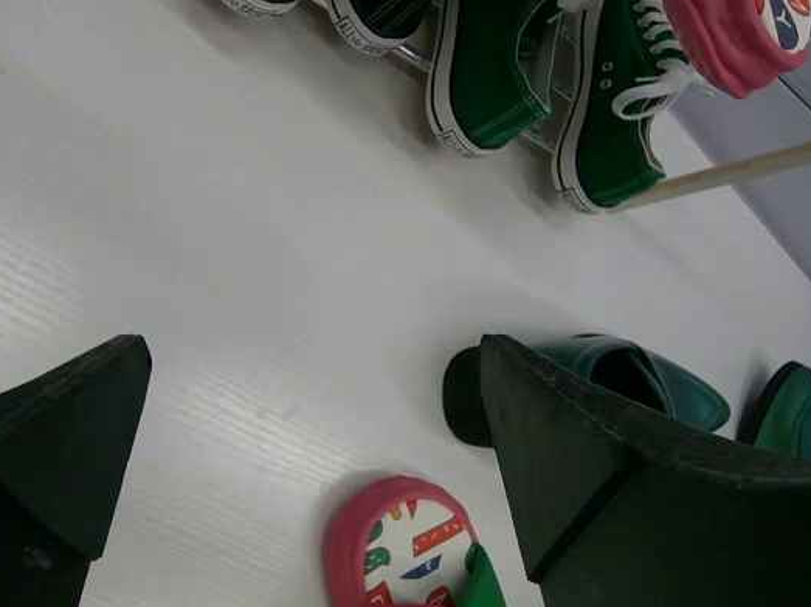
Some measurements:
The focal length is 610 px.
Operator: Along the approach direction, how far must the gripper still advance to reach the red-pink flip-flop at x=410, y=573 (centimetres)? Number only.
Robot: 1.0
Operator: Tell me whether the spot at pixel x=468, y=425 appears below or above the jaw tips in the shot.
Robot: below
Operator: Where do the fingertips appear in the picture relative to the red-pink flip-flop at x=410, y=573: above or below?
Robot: above
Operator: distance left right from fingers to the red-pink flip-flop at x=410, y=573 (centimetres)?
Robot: 5.0 right
